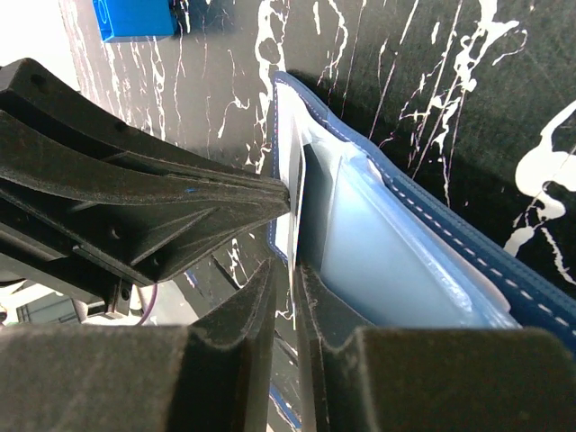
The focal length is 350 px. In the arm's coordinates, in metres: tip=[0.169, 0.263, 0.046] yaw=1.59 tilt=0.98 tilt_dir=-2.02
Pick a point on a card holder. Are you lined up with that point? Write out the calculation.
Card holder: pixel (391, 249)
Going straight down, the gripper lands at: (310, 255)
Error right in the picture ≈ 0.041 m
Error up in the picture ≈ 0.025 m
Picture right, in the arm's axes = (cos(yaw), sin(yaw)) = (cos(1.59), sin(1.59)) = (-0.019, 1.000)
Picture up, in the arm's axes = (-sin(yaw), cos(yaw)) = (-1.000, -0.019)
Move = error right × picture right + error up × picture up = 0.041 × (-0.019, 1.000) + 0.025 × (-1.000, -0.019) = (-0.026, 0.041) m
New position = tip + move = (0.169, 0.263) + (-0.026, 0.041) = (0.143, 0.304) m
Distance to move = √((-0.026)² + 0.041²) = 0.049 m
Lined up (within 0.02 m)? 0.049 ≥ 0.02, so no
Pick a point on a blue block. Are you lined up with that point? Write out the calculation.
Blue block: pixel (124, 20)
Going straight down, the gripper lands at: (310, 255)
Error right in the picture ≈ -0.153 m
Error up in the picture ≈ 0.096 m
Picture right, in the arm's axes = (cos(yaw), sin(yaw)) = (cos(1.59), sin(1.59)) = (-0.019, 1.000)
Picture up, in the arm's axes = (-sin(yaw), cos(yaw)) = (-1.000, -0.019)
Move = error right × picture right + error up × picture up = -0.153 × (-0.019, 1.000) + 0.096 × (-1.000, -0.019) = (-0.093, -0.155) m
New position = tip + move = (0.169, 0.263) + (-0.093, -0.155) = (0.076, 0.108) m
Distance to move = √((-0.093)² + (-0.155)²) = 0.181 m
Lined up (within 0.02 m)? 0.181 ≥ 0.02, so no
